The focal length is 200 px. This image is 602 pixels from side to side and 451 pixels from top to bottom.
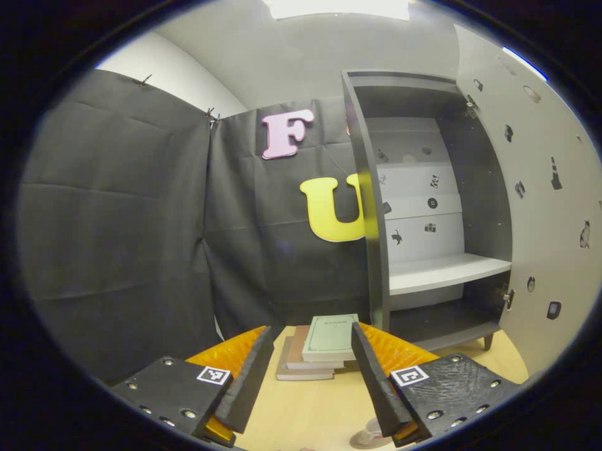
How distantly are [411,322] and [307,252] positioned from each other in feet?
1.794

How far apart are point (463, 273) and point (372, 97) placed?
2.063 ft

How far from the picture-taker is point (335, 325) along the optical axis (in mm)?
627

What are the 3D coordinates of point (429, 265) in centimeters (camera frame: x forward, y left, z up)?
(50.3, -38.4, -13.6)

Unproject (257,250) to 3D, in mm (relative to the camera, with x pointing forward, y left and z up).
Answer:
(935, 209, -134)

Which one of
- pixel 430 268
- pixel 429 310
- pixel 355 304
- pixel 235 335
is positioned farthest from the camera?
pixel 235 335

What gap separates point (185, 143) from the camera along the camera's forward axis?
0.909m

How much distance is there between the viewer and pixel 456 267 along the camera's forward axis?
0.403m

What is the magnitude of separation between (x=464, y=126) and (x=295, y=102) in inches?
38.51

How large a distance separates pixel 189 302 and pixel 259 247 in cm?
46.6

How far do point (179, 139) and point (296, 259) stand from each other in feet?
3.157

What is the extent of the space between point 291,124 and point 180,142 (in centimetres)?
63.4

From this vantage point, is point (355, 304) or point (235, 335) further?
point (235, 335)

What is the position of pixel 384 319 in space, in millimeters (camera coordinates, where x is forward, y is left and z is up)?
(361, -176, -230)

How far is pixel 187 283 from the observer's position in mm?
793

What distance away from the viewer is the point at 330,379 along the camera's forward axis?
1.427 feet

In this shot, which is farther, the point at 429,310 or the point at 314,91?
the point at 314,91

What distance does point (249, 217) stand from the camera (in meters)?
0.954

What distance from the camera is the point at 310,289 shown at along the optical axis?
87.3 cm

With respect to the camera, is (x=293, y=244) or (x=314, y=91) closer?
(x=293, y=244)

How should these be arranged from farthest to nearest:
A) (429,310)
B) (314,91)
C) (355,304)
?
(314,91)
(355,304)
(429,310)

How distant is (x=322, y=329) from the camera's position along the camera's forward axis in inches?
23.92

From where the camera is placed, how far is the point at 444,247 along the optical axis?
0.579 metres
